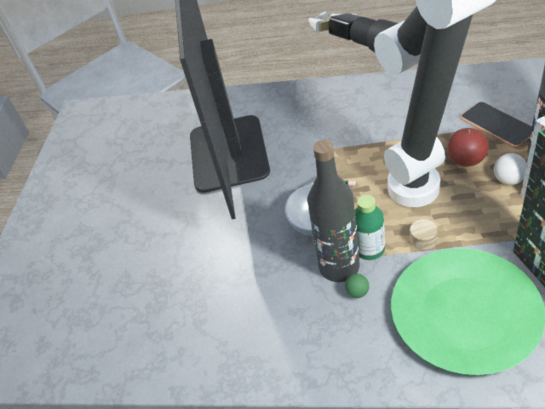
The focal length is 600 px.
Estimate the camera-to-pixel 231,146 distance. 1.33 m
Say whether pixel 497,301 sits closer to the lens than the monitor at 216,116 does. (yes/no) Yes
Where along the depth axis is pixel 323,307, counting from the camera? 1.07 m
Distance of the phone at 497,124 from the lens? 1.29 m
